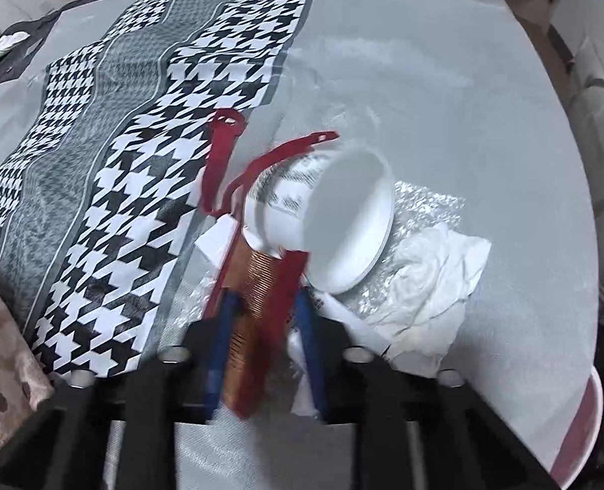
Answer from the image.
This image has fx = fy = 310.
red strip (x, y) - (220,155)
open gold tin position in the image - No open gold tin visible
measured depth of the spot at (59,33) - 0.40m
